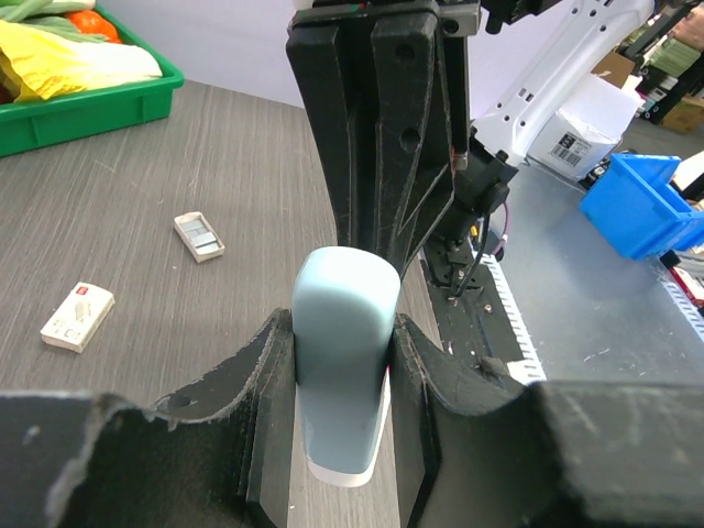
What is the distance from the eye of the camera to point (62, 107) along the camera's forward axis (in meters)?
0.45

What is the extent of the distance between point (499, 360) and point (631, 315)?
0.979 ft

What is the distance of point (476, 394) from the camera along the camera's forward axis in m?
0.08

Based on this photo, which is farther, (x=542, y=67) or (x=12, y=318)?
(x=542, y=67)

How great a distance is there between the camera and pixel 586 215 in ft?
2.58

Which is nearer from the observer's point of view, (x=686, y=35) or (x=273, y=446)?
(x=273, y=446)

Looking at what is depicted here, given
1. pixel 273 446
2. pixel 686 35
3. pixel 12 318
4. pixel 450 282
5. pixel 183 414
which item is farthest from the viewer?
pixel 686 35

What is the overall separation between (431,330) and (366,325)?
1.276 feet

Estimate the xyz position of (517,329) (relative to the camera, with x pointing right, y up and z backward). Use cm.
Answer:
(20.4, -7.8, -53.5)

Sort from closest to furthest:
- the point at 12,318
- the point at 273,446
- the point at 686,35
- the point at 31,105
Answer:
the point at 273,446 < the point at 12,318 < the point at 31,105 < the point at 686,35

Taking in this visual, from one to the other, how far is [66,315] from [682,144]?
16.944 feet

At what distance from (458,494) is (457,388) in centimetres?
2.2

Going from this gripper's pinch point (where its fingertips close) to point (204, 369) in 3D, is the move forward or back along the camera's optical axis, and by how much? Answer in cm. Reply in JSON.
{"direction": "forward", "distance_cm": 22.7}

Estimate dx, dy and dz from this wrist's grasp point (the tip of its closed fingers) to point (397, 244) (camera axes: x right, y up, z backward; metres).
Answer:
(0.024, 0.028, -0.050)

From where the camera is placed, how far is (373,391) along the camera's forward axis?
134 millimetres

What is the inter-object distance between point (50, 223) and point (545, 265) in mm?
628

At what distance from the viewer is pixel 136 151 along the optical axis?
52.4cm

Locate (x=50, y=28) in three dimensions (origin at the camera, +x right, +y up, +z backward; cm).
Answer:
(-33.3, 26.2, -47.1)

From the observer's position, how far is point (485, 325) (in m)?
0.52

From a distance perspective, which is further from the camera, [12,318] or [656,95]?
[656,95]

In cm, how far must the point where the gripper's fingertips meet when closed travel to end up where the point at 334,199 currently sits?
7.0

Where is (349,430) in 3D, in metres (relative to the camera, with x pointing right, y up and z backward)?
(-0.001, -0.057, -0.150)

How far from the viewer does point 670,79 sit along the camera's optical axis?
4.01m

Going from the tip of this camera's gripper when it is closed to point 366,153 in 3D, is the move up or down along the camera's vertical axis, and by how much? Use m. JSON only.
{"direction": "up", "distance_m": 0.070}

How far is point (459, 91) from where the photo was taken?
19.9 centimetres

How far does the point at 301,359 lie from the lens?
0.13 m
